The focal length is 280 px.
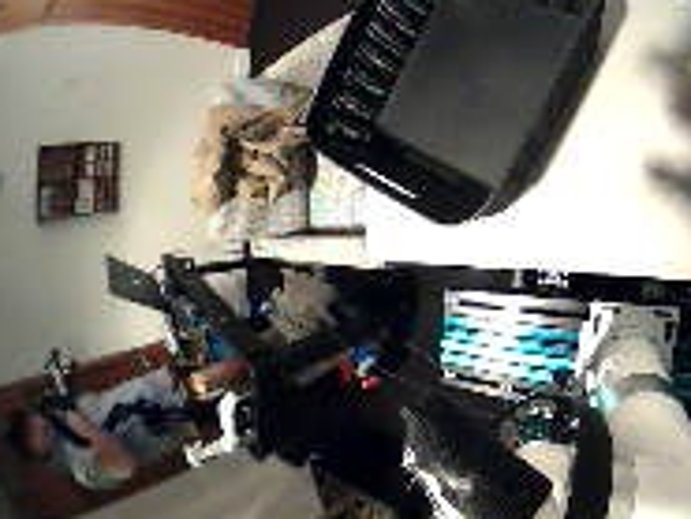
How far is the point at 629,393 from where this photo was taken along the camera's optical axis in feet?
0.492

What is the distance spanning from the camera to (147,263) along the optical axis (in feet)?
6.537

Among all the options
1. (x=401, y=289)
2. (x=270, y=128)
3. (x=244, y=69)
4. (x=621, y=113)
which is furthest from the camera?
(x=244, y=69)

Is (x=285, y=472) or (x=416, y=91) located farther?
(x=285, y=472)

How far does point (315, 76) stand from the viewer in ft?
3.332

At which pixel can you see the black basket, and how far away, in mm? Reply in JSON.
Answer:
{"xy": [465, 72], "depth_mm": 347}

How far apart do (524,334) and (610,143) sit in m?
0.298

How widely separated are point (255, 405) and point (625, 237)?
0.875 m

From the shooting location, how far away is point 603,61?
0.211 metres

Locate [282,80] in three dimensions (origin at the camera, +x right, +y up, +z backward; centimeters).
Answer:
(-28.0, 73.1, -104.7)

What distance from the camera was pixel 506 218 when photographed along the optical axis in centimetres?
33.4

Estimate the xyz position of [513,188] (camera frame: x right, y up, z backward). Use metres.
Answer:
(0.185, 0.083, -0.274)

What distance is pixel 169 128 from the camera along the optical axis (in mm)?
1994

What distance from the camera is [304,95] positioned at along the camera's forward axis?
1.101 meters

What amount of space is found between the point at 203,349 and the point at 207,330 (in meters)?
0.148

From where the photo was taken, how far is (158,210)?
2023mm

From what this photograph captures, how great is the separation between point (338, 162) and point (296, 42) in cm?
215.4

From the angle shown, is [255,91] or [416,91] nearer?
[416,91]
